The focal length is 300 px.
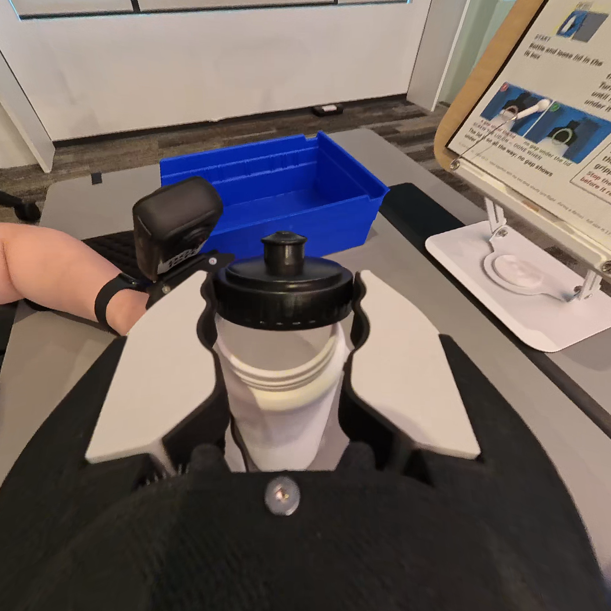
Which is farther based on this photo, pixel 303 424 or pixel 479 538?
pixel 303 424

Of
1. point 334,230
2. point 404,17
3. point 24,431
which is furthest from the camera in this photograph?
point 404,17

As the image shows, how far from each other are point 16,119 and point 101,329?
7.864ft

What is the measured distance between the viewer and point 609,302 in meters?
0.427

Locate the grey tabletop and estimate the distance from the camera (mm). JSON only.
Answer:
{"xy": [60, 375], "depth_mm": 326}

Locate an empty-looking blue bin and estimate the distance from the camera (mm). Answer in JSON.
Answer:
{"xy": [278, 191], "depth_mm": 556}

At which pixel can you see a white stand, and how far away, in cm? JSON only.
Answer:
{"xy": [530, 279], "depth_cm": 43.5}

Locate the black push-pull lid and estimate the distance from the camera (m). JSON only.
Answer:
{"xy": [284, 297], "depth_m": 0.109}

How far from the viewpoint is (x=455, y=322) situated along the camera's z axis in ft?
1.309

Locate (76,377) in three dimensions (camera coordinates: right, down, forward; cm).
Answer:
(-26.1, 8.1, 32.5)

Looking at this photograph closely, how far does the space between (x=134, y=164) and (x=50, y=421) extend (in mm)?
2570

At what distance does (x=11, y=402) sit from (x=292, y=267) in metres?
0.377

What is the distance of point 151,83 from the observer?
2.139m

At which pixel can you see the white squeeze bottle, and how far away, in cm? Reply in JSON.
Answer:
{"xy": [284, 400], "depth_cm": 13.5}

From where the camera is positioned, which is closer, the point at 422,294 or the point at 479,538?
the point at 479,538

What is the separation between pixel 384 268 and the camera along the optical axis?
1.492 ft

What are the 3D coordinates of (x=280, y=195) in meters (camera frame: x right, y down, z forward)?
(-0.049, -0.215, 0.560)

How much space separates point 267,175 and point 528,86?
1.206 ft

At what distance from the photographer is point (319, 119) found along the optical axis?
2.714m

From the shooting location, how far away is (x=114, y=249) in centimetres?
43.1

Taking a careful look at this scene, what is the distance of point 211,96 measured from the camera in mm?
2369

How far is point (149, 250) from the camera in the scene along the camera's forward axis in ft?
0.520
